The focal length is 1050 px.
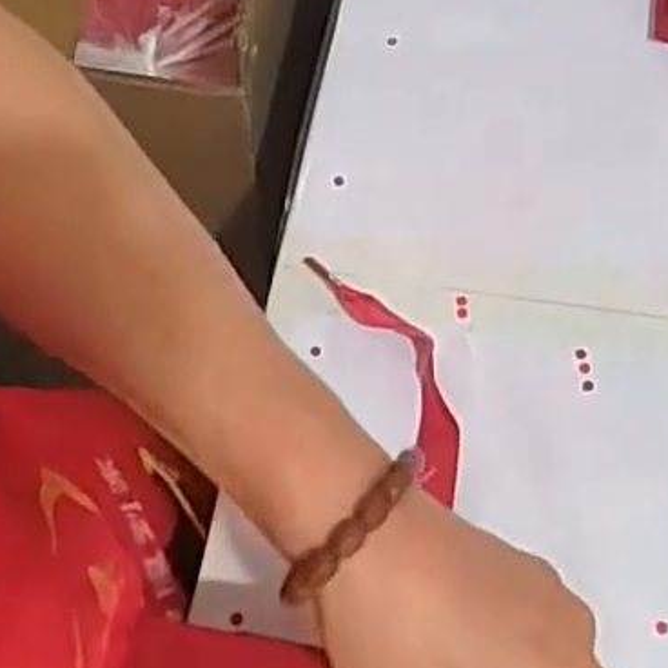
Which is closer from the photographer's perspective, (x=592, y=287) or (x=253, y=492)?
(x=253, y=492)

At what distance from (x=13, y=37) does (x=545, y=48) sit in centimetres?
32.7

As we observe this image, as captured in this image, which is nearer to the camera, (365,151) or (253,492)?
(253,492)

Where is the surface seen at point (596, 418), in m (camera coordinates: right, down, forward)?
(0.117, 0.038, 0.466)

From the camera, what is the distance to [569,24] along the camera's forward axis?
21.32 inches

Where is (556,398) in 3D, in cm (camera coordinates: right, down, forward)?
(10.0, 2.9, 46.9)

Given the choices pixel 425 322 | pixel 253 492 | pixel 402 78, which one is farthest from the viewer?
pixel 402 78

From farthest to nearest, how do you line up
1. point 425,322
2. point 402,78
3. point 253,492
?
point 402,78 → point 425,322 → point 253,492

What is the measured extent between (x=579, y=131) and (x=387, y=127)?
0.325 feet

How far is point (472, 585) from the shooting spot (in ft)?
0.929

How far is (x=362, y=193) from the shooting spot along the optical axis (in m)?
0.509

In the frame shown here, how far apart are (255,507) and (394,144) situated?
0.288 meters

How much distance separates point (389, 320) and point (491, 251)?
61 millimetres

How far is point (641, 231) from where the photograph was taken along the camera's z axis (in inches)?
19.77

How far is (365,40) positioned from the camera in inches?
21.40

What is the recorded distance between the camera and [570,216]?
19.83 inches

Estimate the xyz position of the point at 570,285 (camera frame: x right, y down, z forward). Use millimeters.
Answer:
(112, -23, 488)

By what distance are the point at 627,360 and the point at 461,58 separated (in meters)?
0.182

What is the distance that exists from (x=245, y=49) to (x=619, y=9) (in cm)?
20.1

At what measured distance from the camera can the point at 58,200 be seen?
0.903 ft

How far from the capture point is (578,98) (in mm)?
532

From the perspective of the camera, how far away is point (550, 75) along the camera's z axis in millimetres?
535
